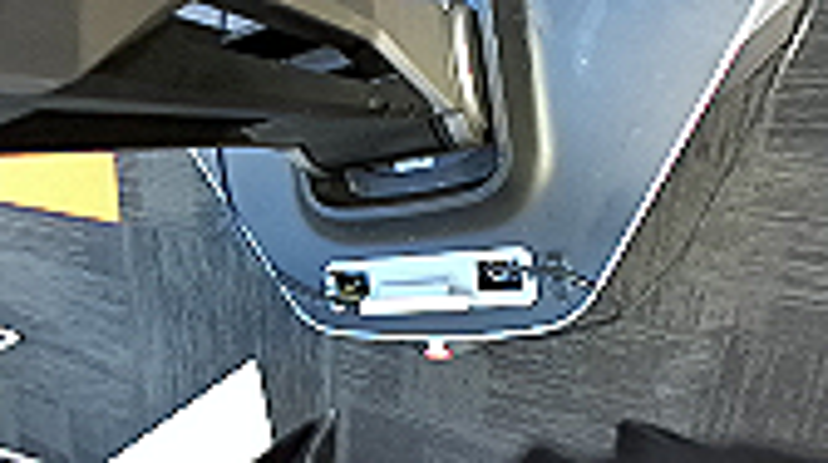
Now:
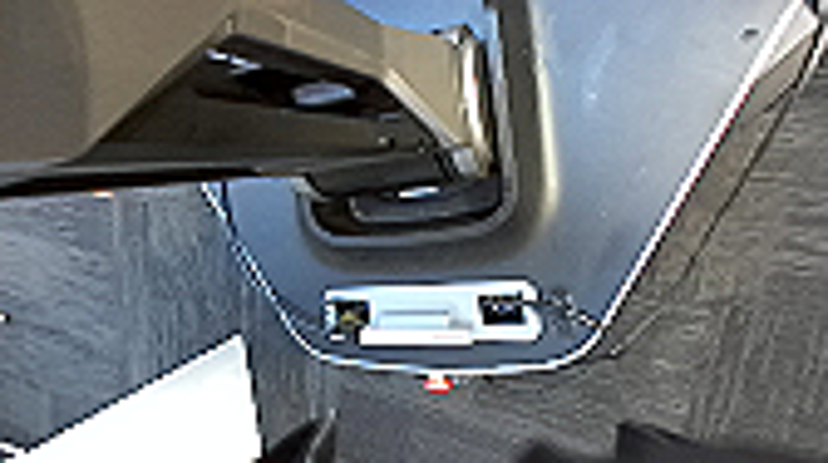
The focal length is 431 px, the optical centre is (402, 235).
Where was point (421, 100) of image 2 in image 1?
[411, 62]
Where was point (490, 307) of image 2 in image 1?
[485, 274]
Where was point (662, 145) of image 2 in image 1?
[654, 106]
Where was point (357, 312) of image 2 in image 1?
[357, 286]
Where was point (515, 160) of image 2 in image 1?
[509, 124]
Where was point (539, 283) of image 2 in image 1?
[534, 248]
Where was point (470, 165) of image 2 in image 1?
[465, 134]
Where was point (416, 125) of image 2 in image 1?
[406, 87]
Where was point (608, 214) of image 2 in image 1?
[602, 177]
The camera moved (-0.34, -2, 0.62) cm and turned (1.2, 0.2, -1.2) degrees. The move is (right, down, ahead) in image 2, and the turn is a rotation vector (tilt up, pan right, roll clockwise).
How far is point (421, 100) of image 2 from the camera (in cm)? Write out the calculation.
Match in image 1: (411, 62)
Lens distortion: small
Without the rotation = (411, 62) rotated by (-1.2, -0.2, 1.2) degrees = (413, 73)
Disparity in y = 73 − 100 = -27 px
Pixels from centre = 73 − 235 = -162 px
Depth = (focal length × move down − pixels from centre × move ahead) ÷ disparity = (431 × (-2) − (-162) × 0.62) ÷ (-27) = (-862 − (-100.44)) ÷ (-27) = -761.56 ÷ (-27) = 28.2 cm
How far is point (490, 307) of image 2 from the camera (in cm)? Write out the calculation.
Match in image 1: (485, 274)
Lens distortion: small
Without the rotation = (485, 274) rotated by (-1.2, -0.2, 1.2) degrees = (483, 285)
Disparity in y = 285 − 307 = -22 px
Pixels from centre = 285 − 235 = 50 px
Depth = (focal length × move down − pixels from centre × move ahead) ÷ disparity = (431 × (-2) − 50 × 0.62) ÷ (-22) = (-862 − 31) ÷ (-22) = -893 ÷ (-22) = 40.6 cm
